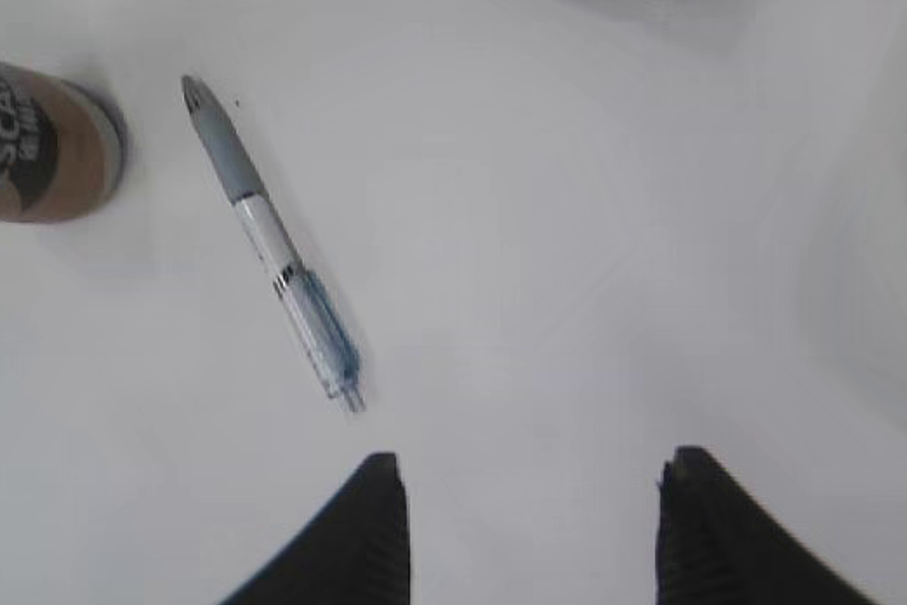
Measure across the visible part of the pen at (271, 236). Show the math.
True span ≈ 14.6 cm
Edges: (191, 77), (360, 410)
Span in the image = sqrt((360 - 191)^2 + (410 - 77)^2) = 373 px
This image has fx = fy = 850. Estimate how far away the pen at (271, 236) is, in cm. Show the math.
Distance = focal length * true span / span in the image = 850 * 14.6 / 373 = 33.3 cm
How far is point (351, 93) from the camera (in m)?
0.33
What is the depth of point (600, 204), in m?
0.31
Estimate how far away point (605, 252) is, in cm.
30.8
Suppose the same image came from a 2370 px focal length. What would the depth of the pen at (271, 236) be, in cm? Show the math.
Distance = focal length * true span / span in the image = 2370 * 14.6 / 373 = 92.8 cm
